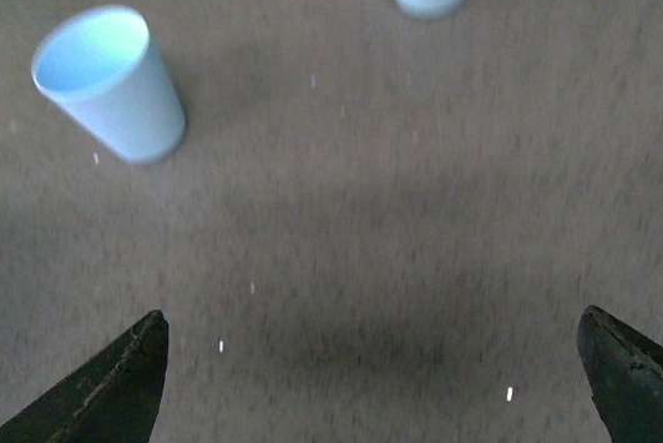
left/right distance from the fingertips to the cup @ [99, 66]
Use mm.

Maybe 173mm to the left.

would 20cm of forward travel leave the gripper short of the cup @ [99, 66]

yes

